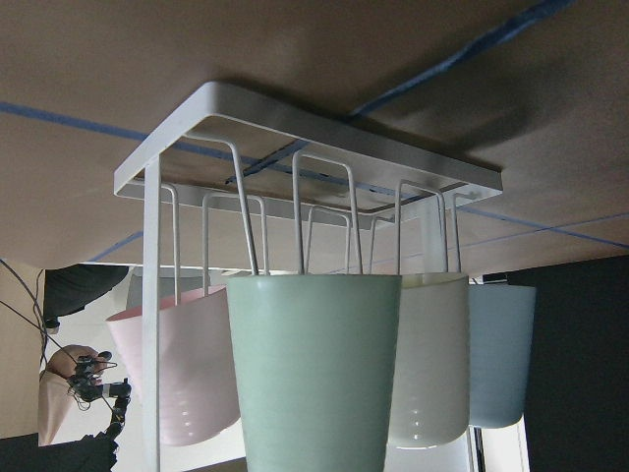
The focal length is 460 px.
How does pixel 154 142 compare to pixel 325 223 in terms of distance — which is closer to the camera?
pixel 154 142

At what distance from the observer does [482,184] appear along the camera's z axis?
0.306m

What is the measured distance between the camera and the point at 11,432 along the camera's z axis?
99.1 centimetres

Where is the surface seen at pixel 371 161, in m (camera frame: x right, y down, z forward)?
(0.036, -0.048, 0.287)

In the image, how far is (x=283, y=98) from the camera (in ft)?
0.670

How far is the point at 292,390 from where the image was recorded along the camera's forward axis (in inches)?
6.49

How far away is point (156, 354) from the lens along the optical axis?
0.680ft

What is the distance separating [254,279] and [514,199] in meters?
0.301

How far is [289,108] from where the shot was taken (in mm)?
209

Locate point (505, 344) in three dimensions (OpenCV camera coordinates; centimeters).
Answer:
(11.2, 6.2, 26.8)

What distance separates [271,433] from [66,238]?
0.360 meters

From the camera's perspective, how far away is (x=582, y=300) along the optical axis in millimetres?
939

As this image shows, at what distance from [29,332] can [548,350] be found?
1158mm

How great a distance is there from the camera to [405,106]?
0.713 ft

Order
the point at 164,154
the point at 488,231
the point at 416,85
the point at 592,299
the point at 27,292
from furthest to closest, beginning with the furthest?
1. the point at 27,292
2. the point at 592,299
3. the point at 488,231
4. the point at 164,154
5. the point at 416,85

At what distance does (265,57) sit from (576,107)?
0.159m

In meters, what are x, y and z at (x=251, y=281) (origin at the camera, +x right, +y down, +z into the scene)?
(-0.024, 0.016, 0.171)

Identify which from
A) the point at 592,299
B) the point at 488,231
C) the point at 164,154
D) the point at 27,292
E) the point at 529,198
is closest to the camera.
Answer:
the point at 164,154

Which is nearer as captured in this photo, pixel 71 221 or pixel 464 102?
pixel 464 102

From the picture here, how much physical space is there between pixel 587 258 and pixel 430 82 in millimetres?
783

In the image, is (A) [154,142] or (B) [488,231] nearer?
(A) [154,142]

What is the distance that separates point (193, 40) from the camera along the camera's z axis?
16.0cm

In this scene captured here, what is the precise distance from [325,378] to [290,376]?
0.50 inches
